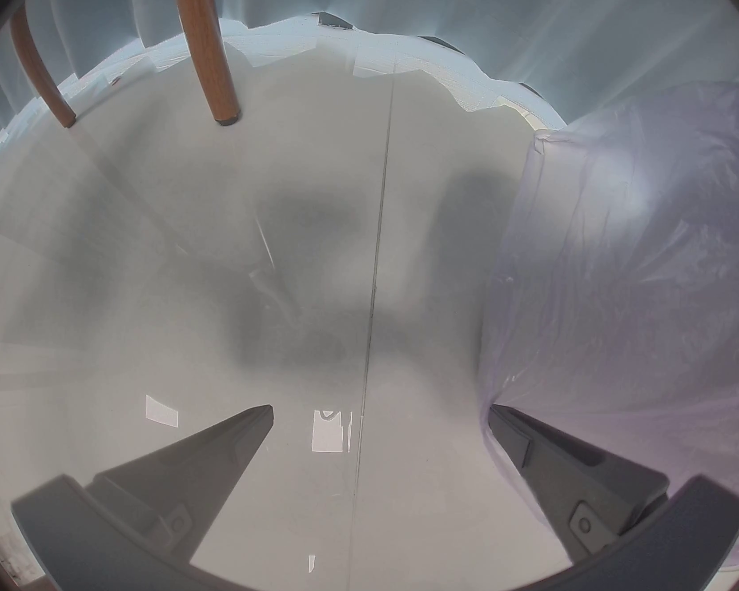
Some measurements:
From this vantage point, how far off is the surface at (x=446, y=273)? roughly 177 mm
The surface at (x=427, y=442) is how far from the camera? roughly 144 mm
Find the distance between the surface at (x=516, y=138) and the surface at (x=427, y=442). roughly 391 mm
In terms of distance to the camera, which is greater: the surface at (x=332, y=384) or the surface at (x=511, y=141)? the surface at (x=511, y=141)
Could you work out the distance between the surface at (x=332, y=384) and the surface at (x=511, y=141)? roughly 367 mm
